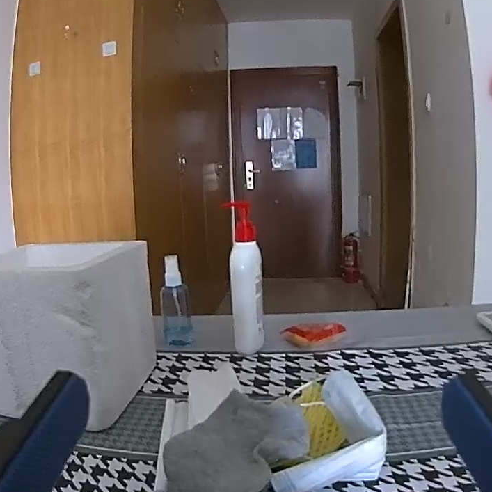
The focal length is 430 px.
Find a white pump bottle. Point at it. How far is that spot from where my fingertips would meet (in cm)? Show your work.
Where the fingertips would meet: pixel (267, 369), depth ≈ 12.9 cm
White pump bottle: pixel (247, 294), depth ≈ 54.5 cm
Forward = object depth - fingertip depth = 54.5 - 12.9 = 41.6 cm
Right of the fingertips ≈ -2.2 cm
Down from the fingertips ≈ 1.8 cm
Straight-line distance = sqrt(forward^2 + right^2 + down^2) = sqrt(41.6^2 + (-2.2)^2 + 1.8^2) = 41.7 cm
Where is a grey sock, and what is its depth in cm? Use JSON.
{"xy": [226, 465], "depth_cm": 26.3}
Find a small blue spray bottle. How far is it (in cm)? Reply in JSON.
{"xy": [177, 305], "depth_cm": 58.6}
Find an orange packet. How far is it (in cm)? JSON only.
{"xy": [313, 332], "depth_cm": 56.9}
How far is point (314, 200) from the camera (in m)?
4.050
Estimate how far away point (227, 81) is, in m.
3.829
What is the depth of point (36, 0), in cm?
146.1
